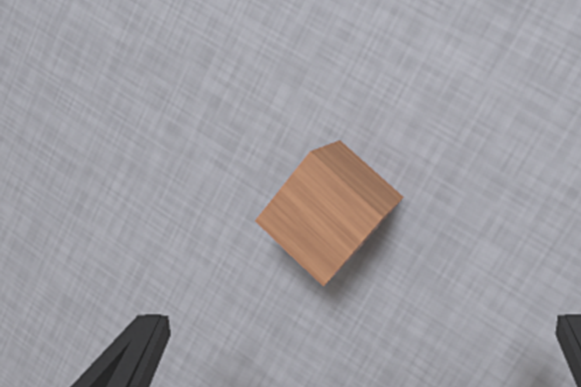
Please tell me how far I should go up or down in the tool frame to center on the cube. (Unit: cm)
0.5 centimeters up
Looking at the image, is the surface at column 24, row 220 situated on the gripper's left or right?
Left
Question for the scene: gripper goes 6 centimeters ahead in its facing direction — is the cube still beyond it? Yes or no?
No
